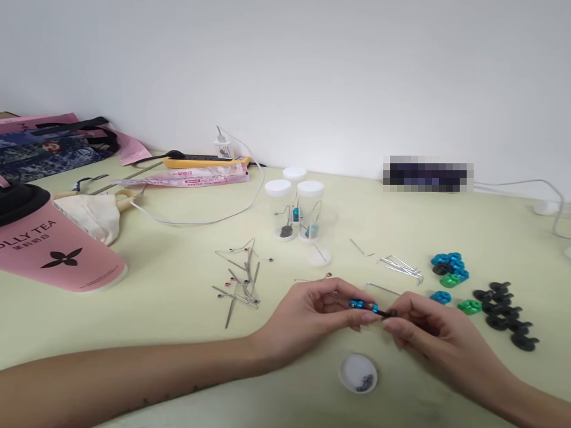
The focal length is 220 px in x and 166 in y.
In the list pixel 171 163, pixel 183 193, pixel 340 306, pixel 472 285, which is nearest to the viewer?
pixel 340 306

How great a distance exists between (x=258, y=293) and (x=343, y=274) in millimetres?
119

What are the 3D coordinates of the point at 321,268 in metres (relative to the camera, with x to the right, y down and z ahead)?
(0.054, 0.104, 0.314)

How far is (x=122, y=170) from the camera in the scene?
595mm

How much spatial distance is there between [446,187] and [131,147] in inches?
34.48

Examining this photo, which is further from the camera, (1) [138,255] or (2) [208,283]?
(1) [138,255]

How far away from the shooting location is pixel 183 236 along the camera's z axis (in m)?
0.39

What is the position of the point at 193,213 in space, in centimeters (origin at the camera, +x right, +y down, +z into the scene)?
(-17.1, -0.2, 43.6)

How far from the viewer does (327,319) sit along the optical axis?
0.657ft

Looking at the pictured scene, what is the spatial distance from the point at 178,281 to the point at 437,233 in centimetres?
41.0

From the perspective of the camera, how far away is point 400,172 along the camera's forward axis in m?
0.51

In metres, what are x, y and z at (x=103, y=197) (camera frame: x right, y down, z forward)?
(-0.327, -0.041, 0.431)

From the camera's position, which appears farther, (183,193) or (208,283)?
(183,193)

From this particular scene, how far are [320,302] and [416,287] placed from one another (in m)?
0.14

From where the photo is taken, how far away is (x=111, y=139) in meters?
0.72

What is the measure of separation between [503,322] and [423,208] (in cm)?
26.2

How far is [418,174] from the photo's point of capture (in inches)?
19.95

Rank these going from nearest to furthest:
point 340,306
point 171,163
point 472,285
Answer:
point 340,306 → point 472,285 → point 171,163

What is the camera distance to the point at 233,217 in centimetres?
42.0

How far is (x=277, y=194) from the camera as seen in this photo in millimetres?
276

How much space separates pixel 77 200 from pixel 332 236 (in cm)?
43.8

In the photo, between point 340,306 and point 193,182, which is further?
point 193,182

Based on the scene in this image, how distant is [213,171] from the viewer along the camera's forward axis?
0.52m
